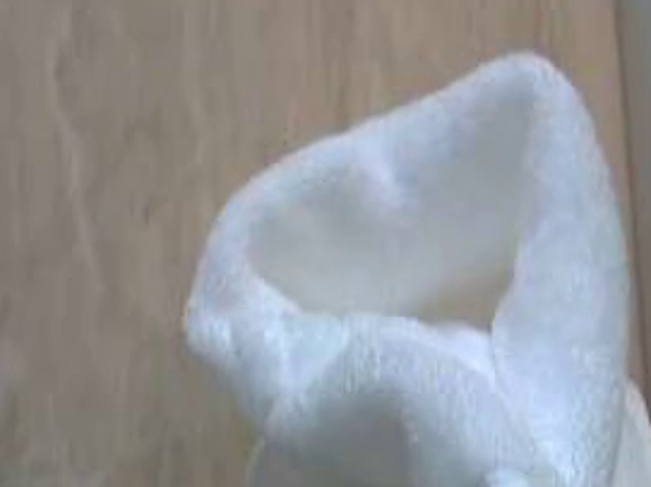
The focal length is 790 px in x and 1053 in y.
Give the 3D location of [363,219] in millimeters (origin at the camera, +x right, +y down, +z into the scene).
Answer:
(12, -6, 250)

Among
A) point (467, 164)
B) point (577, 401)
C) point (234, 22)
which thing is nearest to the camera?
point (577, 401)

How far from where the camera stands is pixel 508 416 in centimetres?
18.0

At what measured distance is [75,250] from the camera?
0.919 feet

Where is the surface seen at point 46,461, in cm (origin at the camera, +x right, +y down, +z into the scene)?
(-8.5, 5.2, 27.2)

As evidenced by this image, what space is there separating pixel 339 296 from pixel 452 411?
0.077 metres

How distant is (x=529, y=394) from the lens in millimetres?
185

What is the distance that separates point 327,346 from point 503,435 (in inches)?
2.32

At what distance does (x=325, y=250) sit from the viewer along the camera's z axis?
0.255 metres

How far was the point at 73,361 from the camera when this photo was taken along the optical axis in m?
0.278

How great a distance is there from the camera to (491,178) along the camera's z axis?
9.02 inches

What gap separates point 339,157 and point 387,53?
119mm

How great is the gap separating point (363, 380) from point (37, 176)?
12.8 cm

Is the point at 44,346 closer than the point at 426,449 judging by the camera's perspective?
No

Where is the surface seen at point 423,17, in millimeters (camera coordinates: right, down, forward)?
(47, -80, 375)

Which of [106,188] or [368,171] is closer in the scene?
[368,171]

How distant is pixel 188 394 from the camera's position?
29.9cm

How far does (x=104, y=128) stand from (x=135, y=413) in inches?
2.87

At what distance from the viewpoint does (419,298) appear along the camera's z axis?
0.806ft

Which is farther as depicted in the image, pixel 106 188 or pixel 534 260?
pixel 106 188

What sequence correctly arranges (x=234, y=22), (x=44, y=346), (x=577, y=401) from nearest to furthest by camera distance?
1. (x=577, y=401)
2. (x=44, y=346)
3. (x=234, y=22)

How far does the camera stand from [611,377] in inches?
7.21
